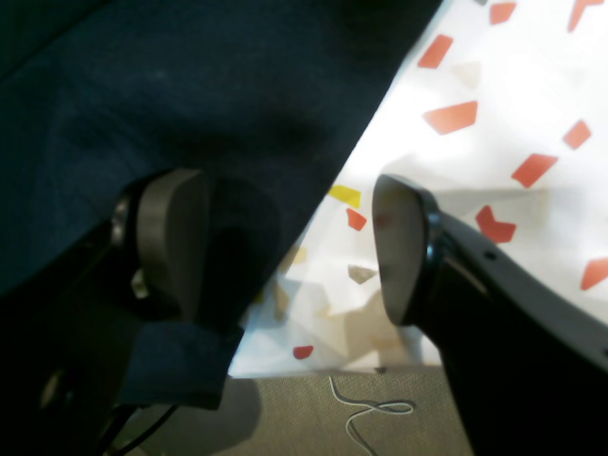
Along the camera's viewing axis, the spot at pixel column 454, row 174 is 10.1 cm out.
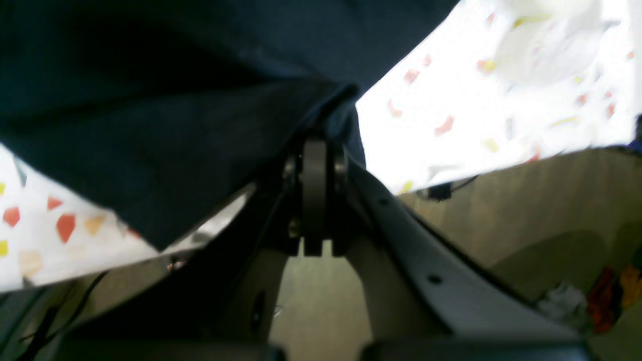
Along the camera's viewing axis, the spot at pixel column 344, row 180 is 9.1 cm out.
